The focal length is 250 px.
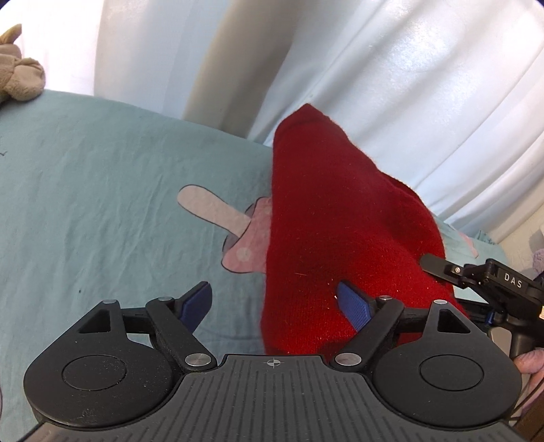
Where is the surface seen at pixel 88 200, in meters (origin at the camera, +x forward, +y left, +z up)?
(0.200, 0.179, 0.025)

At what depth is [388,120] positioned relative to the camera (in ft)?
1.249

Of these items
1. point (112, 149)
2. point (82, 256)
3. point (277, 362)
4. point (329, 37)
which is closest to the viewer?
point (277, 362)

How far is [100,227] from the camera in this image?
0.193 meters

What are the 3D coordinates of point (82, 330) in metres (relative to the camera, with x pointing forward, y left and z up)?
(0.066, 0.067, -0.036)

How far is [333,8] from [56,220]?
1.295 feet

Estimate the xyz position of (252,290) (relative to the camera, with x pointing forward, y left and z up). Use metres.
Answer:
(0.224, 0.020, -0.057)

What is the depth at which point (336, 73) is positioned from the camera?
12.19 inches

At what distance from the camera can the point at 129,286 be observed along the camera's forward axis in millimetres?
180

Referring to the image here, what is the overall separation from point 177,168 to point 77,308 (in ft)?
0.602

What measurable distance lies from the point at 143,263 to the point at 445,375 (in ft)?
0.702

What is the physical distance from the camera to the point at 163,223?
226mm

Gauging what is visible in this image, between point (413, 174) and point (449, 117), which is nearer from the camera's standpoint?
point (449, 117)

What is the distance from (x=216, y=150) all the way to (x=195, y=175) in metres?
0.056

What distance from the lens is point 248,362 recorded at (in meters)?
0.060

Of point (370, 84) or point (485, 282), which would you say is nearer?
point (485, 282)

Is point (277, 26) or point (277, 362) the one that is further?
point (277, 26)

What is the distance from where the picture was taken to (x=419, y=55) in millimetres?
273

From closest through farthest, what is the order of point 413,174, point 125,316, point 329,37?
point 125,316 → point 329,37 → point 413,174

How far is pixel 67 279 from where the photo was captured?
15.5 cm

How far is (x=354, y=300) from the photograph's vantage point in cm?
11.2

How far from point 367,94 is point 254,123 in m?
0.188

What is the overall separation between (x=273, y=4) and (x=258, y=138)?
0.750 feet
